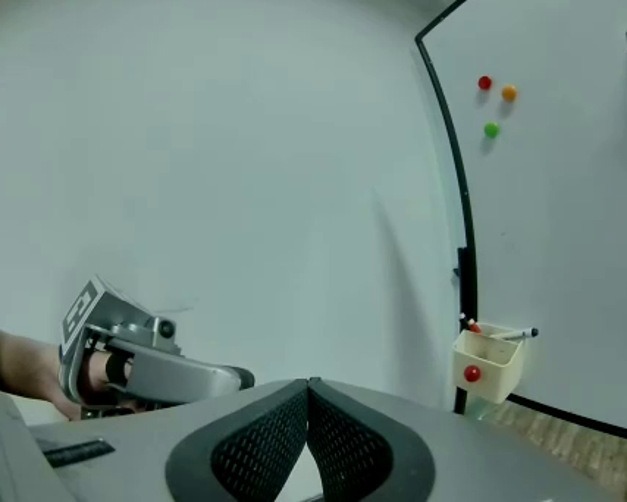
> What depth does the camera see point column 395, row 355 at? Tell me briefly.
0.865 m or so.
> What depth does the camera see point column 135, row 242 at? Tell me briefly.
0.521 m or so.
> What depth does the camera see point column 485, row 377 at? Tell me briefly.
0.287 m or so.
> What depth does the camera see point column 253, row 361 at? Tell me briefly.
0.625 m or so.
> What depth does the camera see point column 433, row 244 at? Tell me briefly.
1.011 m or so.
> What depth does the camera see point column 450, row 303 at? Tell me briefly.
1.046 m or so.
> If you measured straight from point column 450, row 303 to point column 395, row 355 with a ruler, what would you get? Tell me briefly.
Straight line: 0.447 m.
> What is the distance between point column 188, row 171 and point column 433, row 244, measured point to point? Tell me briefly.
~1.064 m
